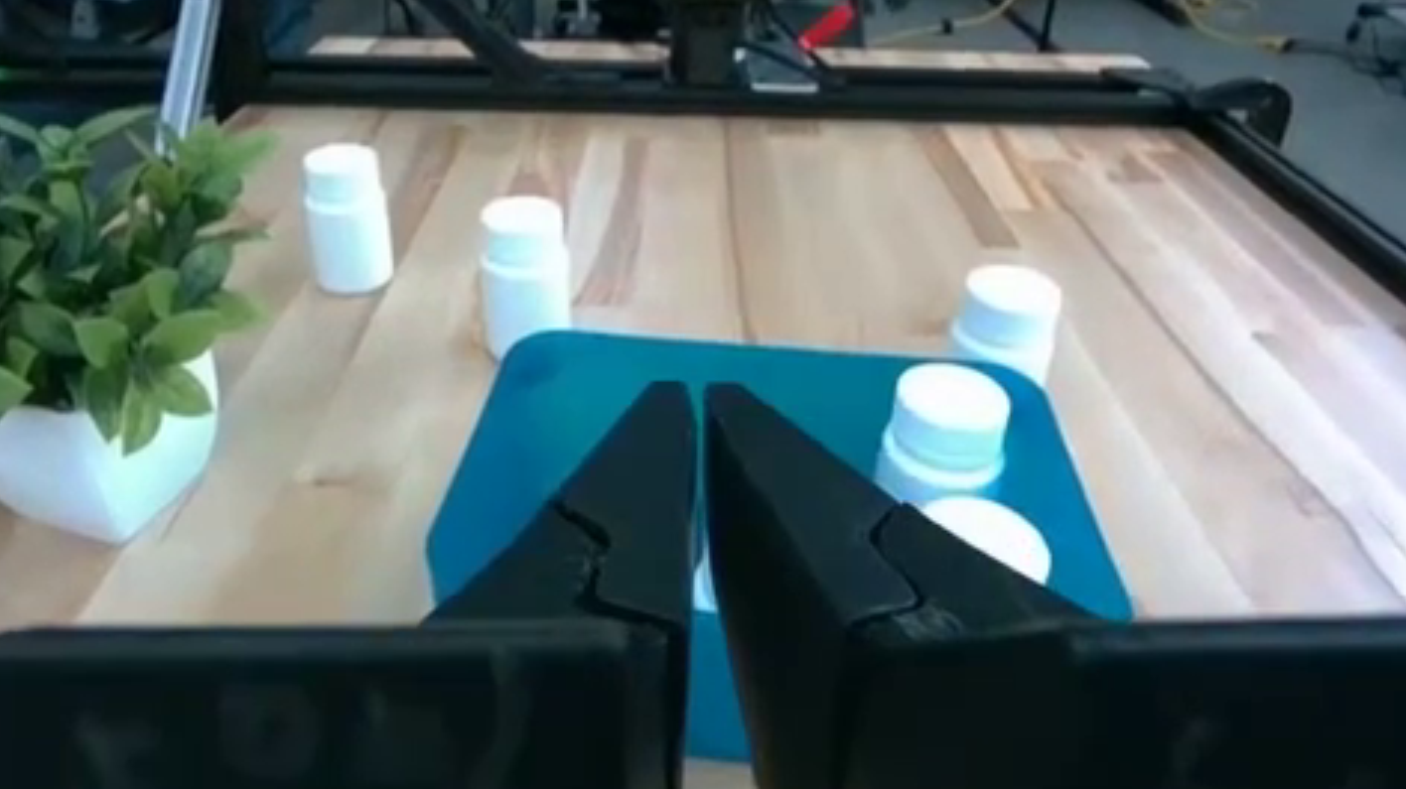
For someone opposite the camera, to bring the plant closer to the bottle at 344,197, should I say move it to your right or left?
Left
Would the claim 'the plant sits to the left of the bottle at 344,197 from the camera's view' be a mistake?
No
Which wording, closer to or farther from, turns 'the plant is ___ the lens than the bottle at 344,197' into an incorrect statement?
Farther from
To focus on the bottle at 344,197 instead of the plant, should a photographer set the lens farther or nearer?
Farther
